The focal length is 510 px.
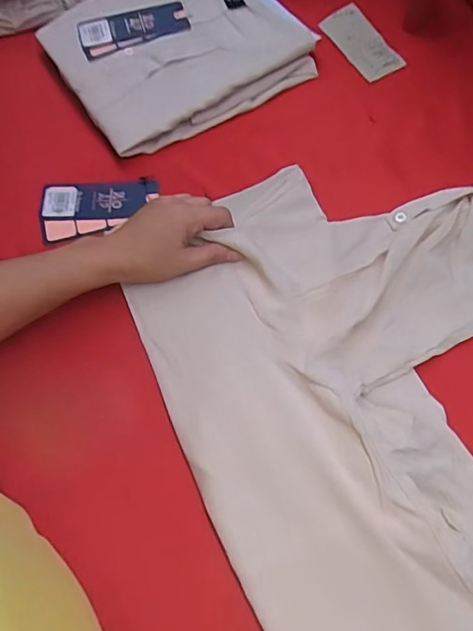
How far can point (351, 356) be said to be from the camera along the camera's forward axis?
16.54 inches

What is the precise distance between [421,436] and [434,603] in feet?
0.372

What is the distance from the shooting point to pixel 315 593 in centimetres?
36.0

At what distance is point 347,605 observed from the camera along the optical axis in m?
0.357

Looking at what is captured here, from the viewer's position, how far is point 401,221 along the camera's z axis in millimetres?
491

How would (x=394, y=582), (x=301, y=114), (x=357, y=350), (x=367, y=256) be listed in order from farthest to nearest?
(x=301, y=114) → (x=367, y=256) → (x=357, y=350) → (x=394, y=582)

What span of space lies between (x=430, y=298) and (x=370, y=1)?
16.01 inches

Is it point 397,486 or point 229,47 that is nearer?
point 397,486

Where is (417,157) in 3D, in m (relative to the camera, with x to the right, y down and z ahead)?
(0.190, -0.166, 0.550)

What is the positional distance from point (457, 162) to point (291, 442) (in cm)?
35.5

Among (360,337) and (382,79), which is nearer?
(360,337)

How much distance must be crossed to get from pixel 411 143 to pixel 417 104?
1.97 inches

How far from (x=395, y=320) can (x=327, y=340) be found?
67mm

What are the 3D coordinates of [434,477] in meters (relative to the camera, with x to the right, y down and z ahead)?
(0.148, 0.122, 0.386)

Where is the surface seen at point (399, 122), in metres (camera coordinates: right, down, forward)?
(0.176, -0.208, 0.564)

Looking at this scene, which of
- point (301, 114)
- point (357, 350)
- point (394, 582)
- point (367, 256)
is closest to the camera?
point (394, 582)

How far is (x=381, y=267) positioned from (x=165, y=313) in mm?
199

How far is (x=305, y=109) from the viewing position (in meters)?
0.567

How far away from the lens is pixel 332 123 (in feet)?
1.849

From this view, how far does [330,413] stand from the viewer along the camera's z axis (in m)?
0.393

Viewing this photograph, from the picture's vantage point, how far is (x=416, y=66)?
0.589 meters

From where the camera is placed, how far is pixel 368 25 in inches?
23.81
